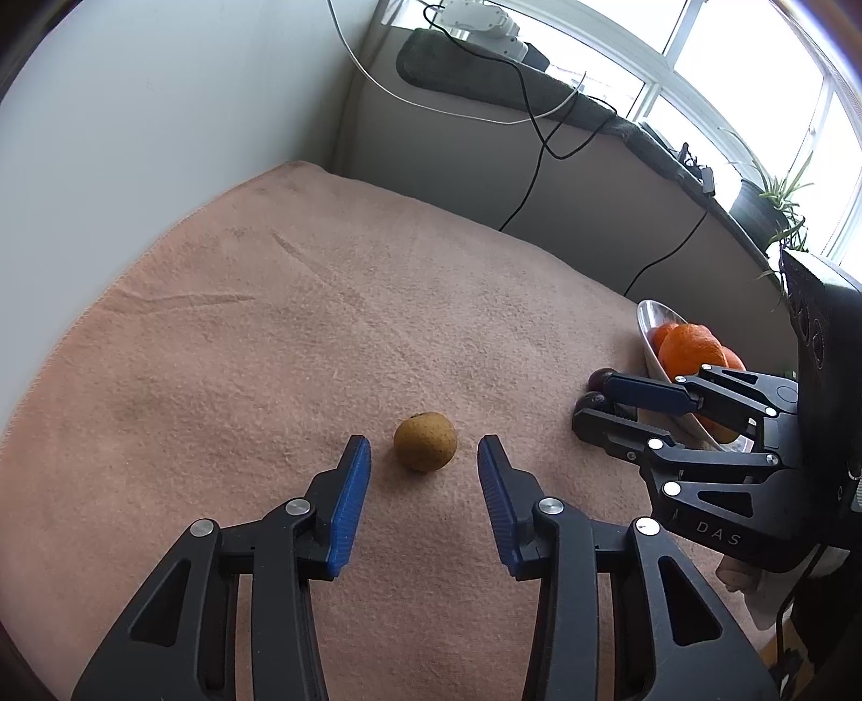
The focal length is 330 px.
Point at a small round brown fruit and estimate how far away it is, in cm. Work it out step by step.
Location: (426, 439)
Edge pixels: (395, 450), (456, 435)
Size in the image = sqrt((456 - 395)^2 + (450 - 435)^2) = 63 px
Real size ≈ 2.5 cm
Depth = focal length * real size / size in the image = 330 * 2.5 / 63 = 13.1 cm
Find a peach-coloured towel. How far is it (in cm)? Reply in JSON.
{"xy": [310, 310], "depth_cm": 17.1}
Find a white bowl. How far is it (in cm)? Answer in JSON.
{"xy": [653, 313], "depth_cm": 27.7}
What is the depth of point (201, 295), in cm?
15.0
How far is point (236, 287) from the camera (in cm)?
16.2
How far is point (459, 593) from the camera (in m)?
0.103
